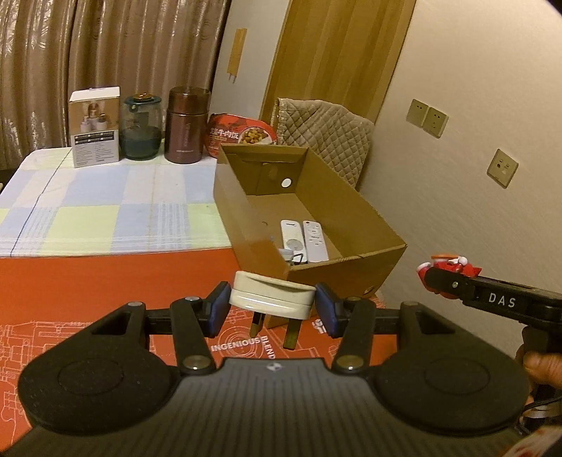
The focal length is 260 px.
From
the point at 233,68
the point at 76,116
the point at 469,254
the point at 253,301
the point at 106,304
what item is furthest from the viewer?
the point at 233,68

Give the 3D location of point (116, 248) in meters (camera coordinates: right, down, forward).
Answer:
(-0.270, 0.043, 0.392)

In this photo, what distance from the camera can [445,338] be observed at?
0.061 metres

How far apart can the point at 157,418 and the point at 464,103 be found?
960 millimetres

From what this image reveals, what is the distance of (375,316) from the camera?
0.095 metres

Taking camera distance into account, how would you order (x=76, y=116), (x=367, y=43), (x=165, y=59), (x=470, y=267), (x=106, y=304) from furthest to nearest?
(x=165, y=59) → (x=367, y=43) → (x=76, y=116) → (x=106, y=304) → (x=470, y=267)

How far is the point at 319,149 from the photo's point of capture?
881mm

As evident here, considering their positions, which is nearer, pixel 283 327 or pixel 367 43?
pixel 283 327

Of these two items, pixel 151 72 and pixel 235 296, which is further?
pixel 151 72

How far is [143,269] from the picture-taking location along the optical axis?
1.239 feet

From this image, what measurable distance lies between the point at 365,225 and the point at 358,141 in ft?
1.914

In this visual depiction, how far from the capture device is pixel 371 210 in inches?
16.94

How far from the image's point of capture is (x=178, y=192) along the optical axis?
1.823 ft

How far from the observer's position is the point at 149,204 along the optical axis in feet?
1.644

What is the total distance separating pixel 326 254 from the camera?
0.469 meters

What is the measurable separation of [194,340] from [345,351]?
0.044 metres

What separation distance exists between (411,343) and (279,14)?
0.887 m

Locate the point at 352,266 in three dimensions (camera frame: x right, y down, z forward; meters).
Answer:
(0.100, 0.055, 0.322)

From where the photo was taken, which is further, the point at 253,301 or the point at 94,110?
the point at 94,110

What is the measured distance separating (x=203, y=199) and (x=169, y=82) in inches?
43.23

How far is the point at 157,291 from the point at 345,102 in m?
0.865

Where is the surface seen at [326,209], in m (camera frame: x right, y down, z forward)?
(0.112, -0.030, 0.547)

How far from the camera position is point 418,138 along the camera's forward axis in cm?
81.3
